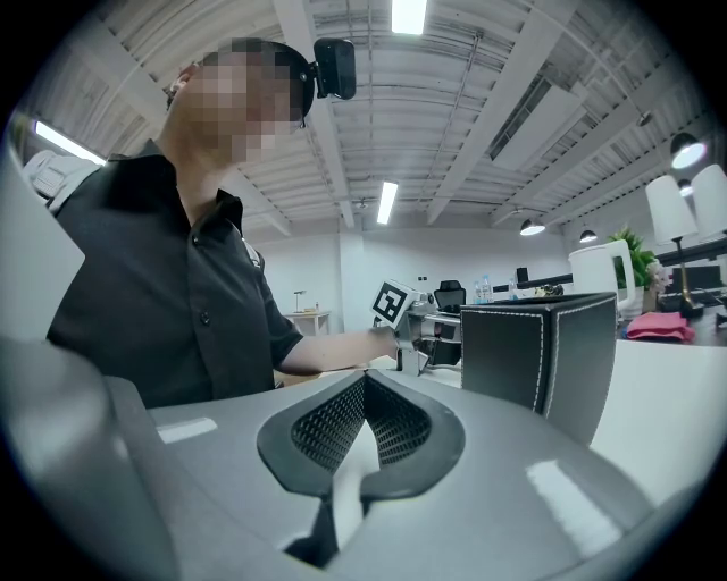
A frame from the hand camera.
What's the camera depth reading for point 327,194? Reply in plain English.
Estimated at 2.82 metres.
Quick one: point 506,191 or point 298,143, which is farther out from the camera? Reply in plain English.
point 506,191
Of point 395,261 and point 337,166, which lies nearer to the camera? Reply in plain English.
That would be point 337,166.
